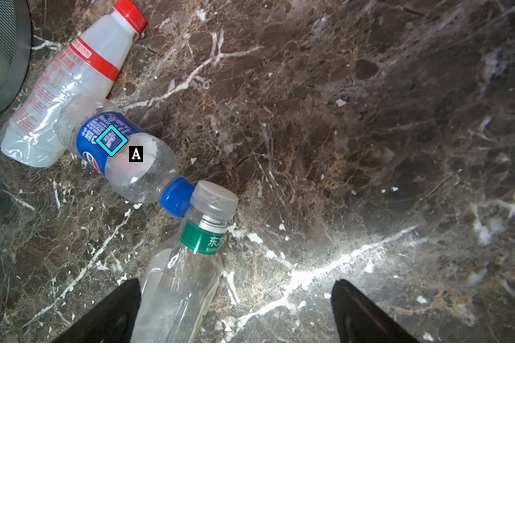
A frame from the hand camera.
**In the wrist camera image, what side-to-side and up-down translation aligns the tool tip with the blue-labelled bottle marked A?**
10.7 cm to the left / 3.7 cm up.

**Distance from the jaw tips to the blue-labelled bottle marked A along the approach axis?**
10.5 cm.

